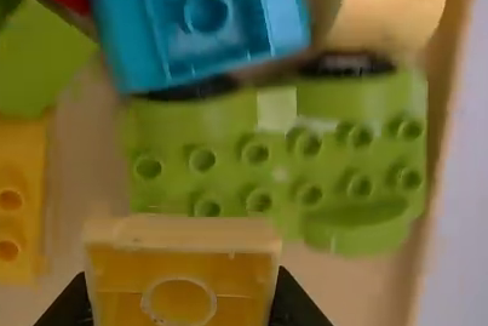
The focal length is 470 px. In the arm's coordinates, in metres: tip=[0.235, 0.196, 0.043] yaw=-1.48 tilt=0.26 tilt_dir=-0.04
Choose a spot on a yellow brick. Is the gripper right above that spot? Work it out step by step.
Yellow brick: pixel (181, 247)
Going straight down, the gripper lands at: (181, 296)
Error right in the image ≈ 0.000 m
Error up in the image ≈ 0.020 m
Image right, in the arm's axes = (cos(yaw), sin(yaw)) = (cos(-1.48), sin(-1.48)) = (0.091, -0.996)
Image up, in the arm's axes = (-sin(yaw), cos(yaw)) = (0.996, 0.091)
Move = error right * image right + error up * image up = 0.000 * (0.091, -0.996) + 0.020 * (0.996, 0.091) = (0.020, 0.002) m
New position = tip + move = (0.235, 0.196) + (0.020, 0.002) = (0.255, 0.198) m
Distance to move = sqrt(0.020^2 + 0.002^2) = 0.02010 m
Lined up (within 0.02 m)? 0.02010 >= 0.02, so no
